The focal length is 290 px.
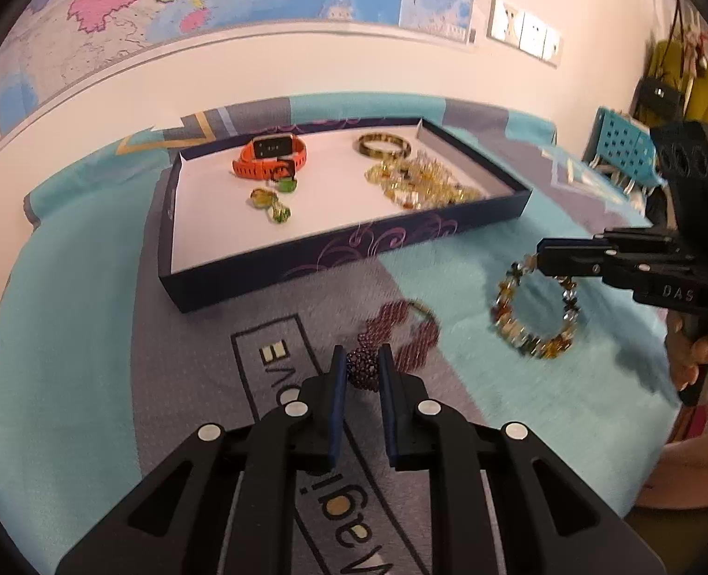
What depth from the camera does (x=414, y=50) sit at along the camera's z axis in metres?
0.310

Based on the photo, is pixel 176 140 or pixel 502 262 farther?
pixel 176 140

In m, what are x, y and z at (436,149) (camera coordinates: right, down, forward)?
(0.100, -0.167, 0.308)

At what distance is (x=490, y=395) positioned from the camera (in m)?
0.129

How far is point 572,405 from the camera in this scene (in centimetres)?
12.2

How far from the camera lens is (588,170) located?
0.384 meters

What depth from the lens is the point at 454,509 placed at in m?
0.043

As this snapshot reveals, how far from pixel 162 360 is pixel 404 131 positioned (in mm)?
346

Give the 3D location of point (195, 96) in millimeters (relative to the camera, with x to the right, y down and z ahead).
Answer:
(-200, -237, 259)

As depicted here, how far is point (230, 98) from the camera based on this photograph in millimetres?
282

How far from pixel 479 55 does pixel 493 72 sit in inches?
1.97

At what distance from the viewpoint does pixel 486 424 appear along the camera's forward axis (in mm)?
119

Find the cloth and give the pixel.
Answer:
[79,353]

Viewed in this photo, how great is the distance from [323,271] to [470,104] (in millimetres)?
442

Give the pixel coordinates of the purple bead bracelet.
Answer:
(400,335)

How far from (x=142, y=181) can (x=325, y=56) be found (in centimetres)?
27.7

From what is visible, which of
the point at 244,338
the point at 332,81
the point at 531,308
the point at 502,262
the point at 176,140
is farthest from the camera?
the point at 332,81

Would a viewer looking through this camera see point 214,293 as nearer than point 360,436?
No

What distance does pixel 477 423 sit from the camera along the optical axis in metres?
0.120
